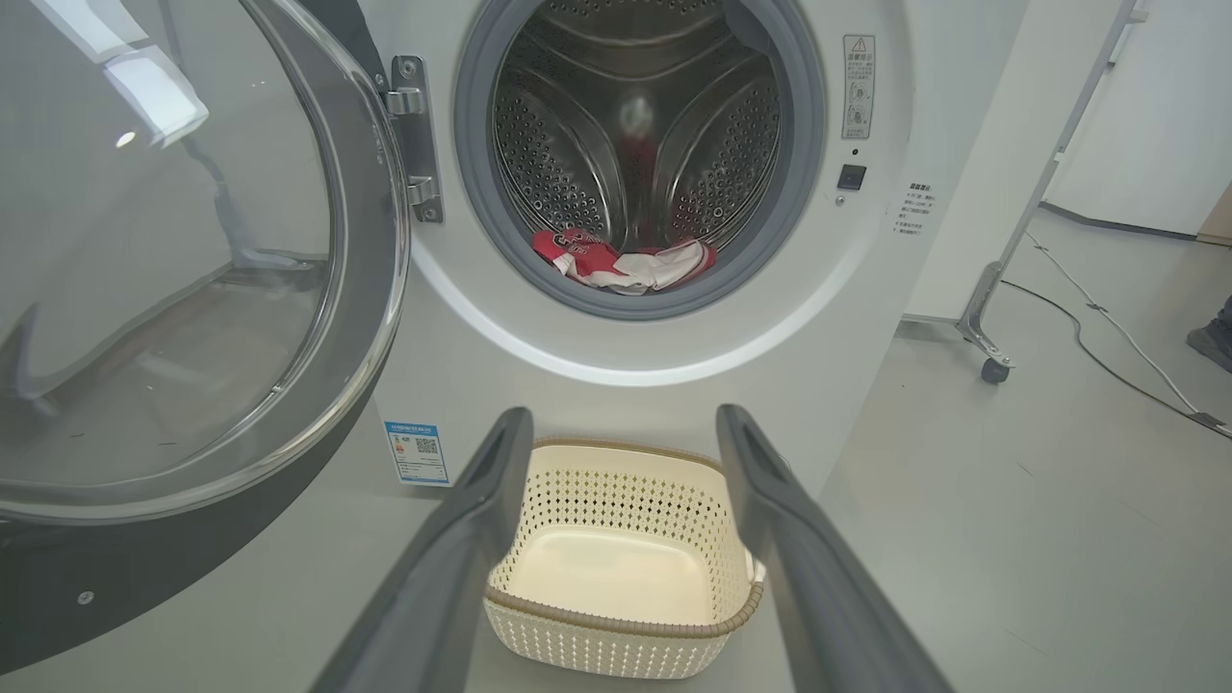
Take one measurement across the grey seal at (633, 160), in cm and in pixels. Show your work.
True size ≈ 29.5 cm
Edge pixels: (458, 160), (821, 160)
Size in pixels = 821 − 458 = 363 px
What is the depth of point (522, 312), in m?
0.473
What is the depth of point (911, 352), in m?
1.224
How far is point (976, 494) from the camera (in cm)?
84.8
